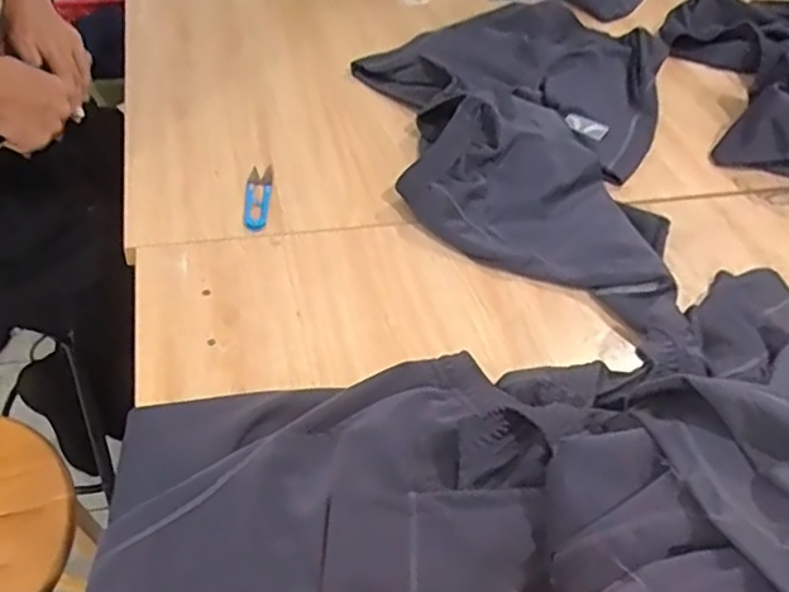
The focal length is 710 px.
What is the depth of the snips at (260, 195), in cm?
85.0
